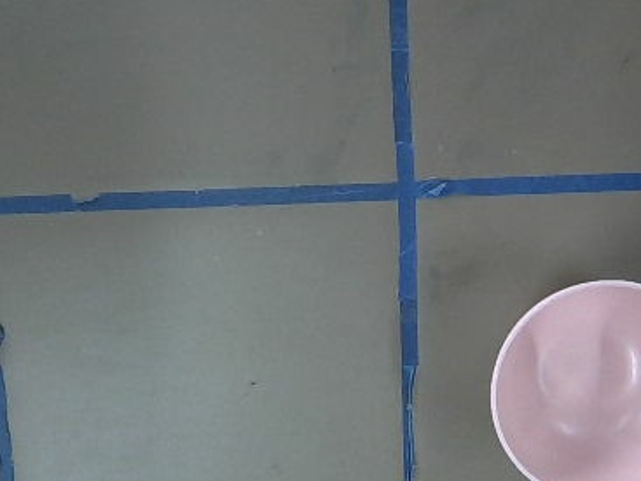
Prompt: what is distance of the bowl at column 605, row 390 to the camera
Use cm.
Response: 45.2

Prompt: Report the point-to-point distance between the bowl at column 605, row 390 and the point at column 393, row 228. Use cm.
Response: 15.4

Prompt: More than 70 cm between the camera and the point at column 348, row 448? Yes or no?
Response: no

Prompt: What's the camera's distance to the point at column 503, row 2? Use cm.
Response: 44.1

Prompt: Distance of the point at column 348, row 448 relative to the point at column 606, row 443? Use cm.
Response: 15.0

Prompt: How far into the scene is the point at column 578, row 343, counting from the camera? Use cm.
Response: 45.2

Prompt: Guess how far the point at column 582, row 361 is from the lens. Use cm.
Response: 45.3

